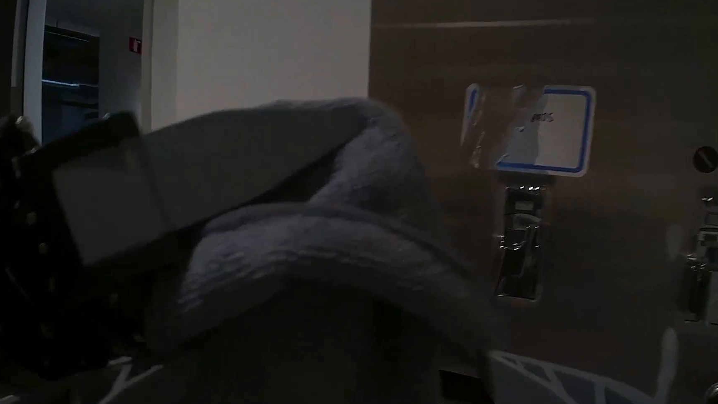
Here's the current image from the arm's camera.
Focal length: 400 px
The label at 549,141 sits 10.2 in from the camera.
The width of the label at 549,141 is 2.0 in.
